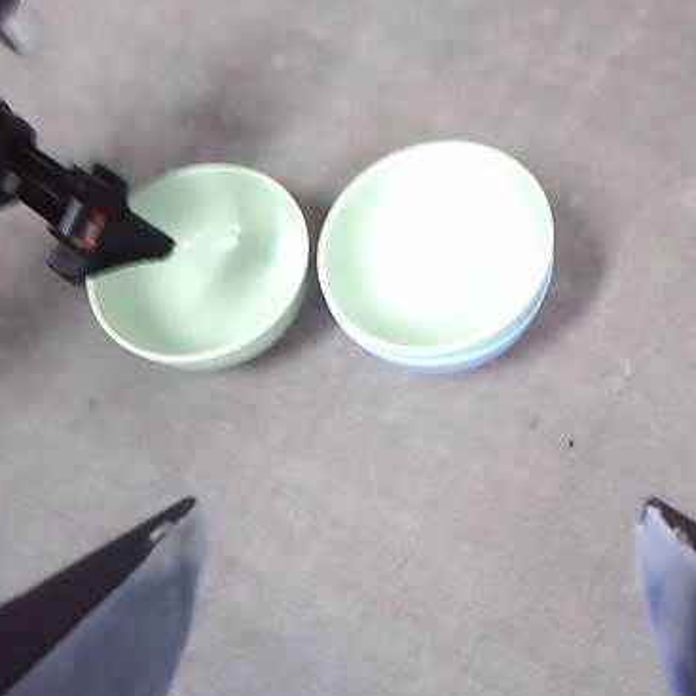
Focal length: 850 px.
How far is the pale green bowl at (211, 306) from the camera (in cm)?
53.2
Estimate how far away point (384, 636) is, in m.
0.46
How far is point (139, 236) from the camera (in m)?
0.49
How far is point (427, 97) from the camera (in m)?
0.60
